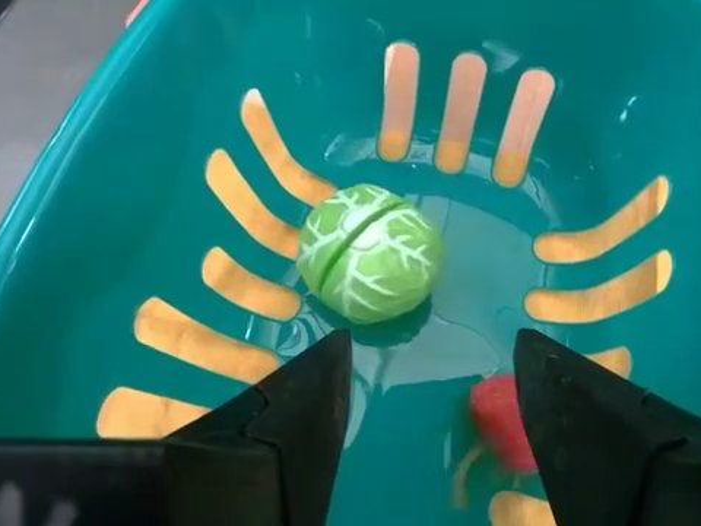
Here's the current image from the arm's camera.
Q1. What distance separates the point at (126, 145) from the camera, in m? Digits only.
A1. 0.120

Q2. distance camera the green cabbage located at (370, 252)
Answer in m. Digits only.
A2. 0.145

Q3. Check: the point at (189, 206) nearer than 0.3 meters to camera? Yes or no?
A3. yes

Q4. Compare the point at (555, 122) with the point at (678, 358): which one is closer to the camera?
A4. point at (678, 358)

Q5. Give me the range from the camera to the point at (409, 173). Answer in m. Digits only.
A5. 0.211

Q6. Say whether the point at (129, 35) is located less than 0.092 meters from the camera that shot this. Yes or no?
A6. no

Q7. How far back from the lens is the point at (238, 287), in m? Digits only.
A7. 0.182

